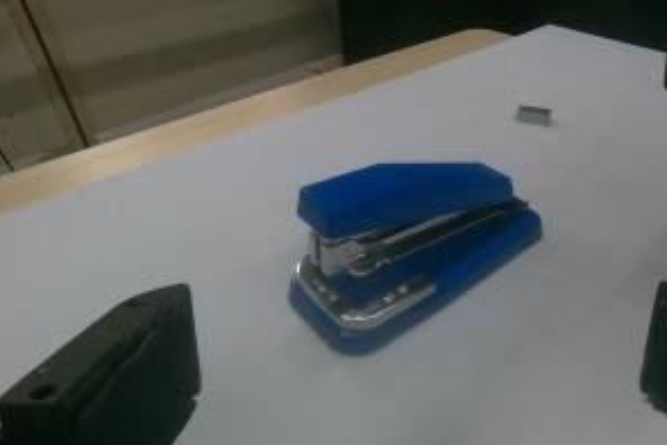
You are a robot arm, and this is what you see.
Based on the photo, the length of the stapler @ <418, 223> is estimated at 4.5 inches.
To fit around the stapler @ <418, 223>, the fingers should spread 2.8 inches.
